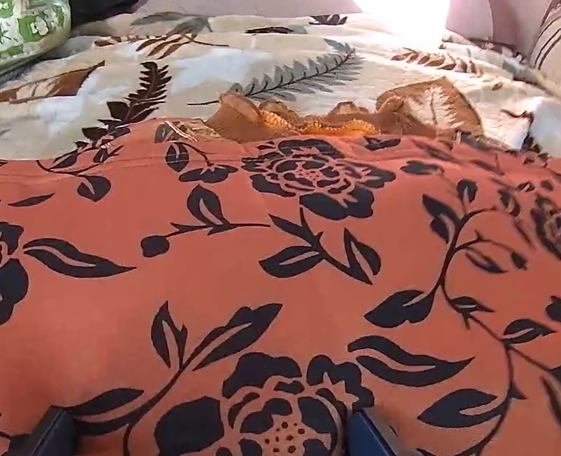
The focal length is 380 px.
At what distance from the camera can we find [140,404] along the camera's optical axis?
0.094m

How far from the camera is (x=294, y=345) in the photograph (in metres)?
0.115

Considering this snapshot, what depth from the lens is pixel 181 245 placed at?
142mm

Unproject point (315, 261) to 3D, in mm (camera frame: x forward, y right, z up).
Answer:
(141, 13, -12)

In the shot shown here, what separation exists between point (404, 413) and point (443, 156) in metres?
0.173

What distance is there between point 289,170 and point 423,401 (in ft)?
0.410

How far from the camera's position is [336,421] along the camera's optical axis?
3.90 inches

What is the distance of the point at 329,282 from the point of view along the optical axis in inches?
5.32

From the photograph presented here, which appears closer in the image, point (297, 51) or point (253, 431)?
point (253, 431)

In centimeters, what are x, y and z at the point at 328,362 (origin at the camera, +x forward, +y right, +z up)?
(11.2, 1.6, -4.1)

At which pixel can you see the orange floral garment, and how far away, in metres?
[210,281], 0.130 metres

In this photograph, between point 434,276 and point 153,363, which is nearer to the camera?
point 153,363

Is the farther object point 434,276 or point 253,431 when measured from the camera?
point 434,276

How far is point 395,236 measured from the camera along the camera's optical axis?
15.7cm

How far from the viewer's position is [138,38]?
434mm

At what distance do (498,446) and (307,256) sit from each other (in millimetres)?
98

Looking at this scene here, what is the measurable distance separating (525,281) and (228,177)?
150mm

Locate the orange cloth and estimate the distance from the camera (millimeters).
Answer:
(241, 305), 124 millimeters

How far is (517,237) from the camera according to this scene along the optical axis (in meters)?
0.173
